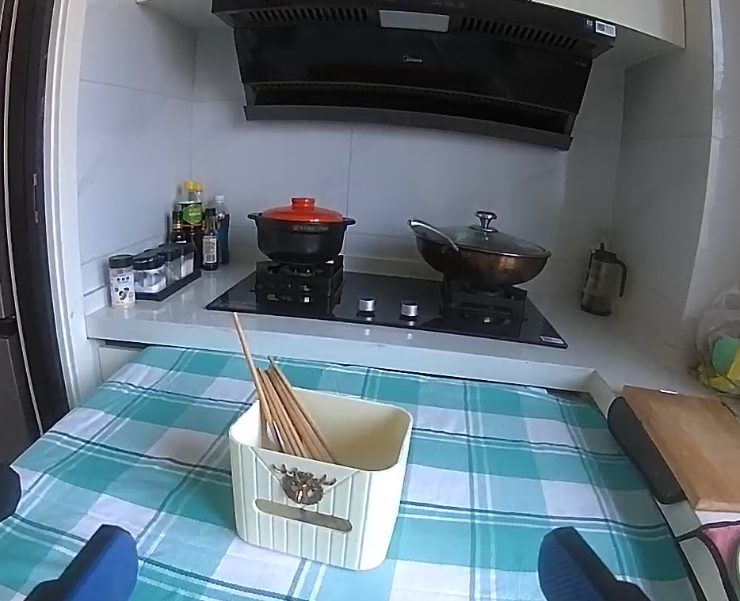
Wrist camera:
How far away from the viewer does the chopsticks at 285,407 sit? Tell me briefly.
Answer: Looks like 50.4 centimetres.
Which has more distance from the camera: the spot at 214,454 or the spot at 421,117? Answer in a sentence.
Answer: The spot at 421,117 sits farther back.
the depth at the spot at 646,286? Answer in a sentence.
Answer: It's about 107.3 centimetres away.
